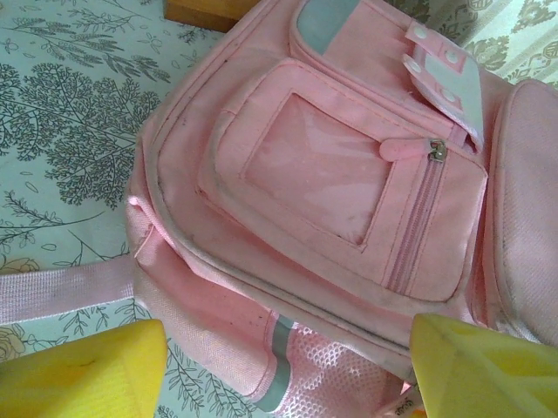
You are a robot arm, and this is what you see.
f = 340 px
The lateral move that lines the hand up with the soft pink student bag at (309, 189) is 1.3 centimeters right.
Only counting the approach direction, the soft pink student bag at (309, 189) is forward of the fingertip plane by 10.5 centimeters.
